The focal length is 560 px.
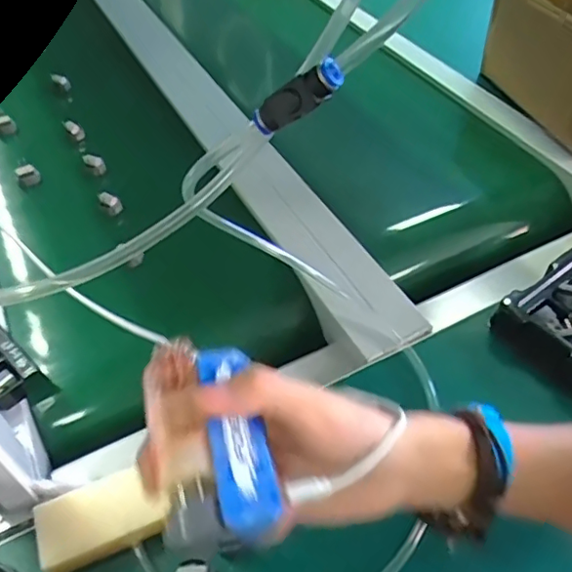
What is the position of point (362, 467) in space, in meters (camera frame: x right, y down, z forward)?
(0.034, 0.080, 0.249)

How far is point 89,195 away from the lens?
73.6 cm

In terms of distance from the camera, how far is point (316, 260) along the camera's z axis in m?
0.631

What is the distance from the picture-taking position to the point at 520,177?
751 mm

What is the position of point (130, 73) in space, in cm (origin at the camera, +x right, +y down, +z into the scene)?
(-26.1, -35.5, 94.2)

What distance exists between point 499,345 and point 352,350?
0.455 ft

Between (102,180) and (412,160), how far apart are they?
449 mm

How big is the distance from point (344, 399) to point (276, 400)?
3.8 centimetres

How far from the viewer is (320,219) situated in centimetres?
67.4

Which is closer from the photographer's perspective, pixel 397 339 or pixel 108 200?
pixel 397 339

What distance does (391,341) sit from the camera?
1.805 ft

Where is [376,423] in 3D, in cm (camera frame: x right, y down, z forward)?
(4.2, 6.3, 26.1)

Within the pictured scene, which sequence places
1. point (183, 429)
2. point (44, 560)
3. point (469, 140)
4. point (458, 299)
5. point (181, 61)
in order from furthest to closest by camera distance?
point (181, 61) → point (469, 140) → point (458, 299) → point (44, 560) → point (183, 429)

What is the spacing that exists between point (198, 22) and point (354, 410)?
180.2cm

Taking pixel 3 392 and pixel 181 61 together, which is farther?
pixel 181 61

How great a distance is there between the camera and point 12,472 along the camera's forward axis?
414 mm

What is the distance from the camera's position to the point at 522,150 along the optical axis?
758 mm

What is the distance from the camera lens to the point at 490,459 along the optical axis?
29.5 cm

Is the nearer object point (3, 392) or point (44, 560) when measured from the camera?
point (44, 560)

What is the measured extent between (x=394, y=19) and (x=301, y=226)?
458mm

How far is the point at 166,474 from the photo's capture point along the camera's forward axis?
22.9 centimetres

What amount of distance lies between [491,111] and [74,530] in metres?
0.737

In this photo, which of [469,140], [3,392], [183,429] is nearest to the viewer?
[183,429]
